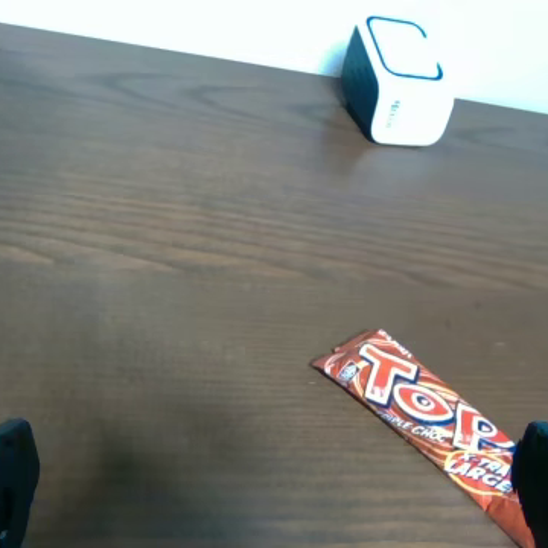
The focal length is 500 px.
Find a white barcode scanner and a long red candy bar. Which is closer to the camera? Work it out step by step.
White barcode scanner: pixel (399, 98), depth ≈ 46.8 cm
Long red candy bar: pixel (369, 366), depth ≈ 28.3 cm
Depths: 28.3 < 46.8
Answer: long red candy bar
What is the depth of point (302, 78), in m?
0.58
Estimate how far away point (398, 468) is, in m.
0.26
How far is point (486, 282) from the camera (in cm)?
38.3
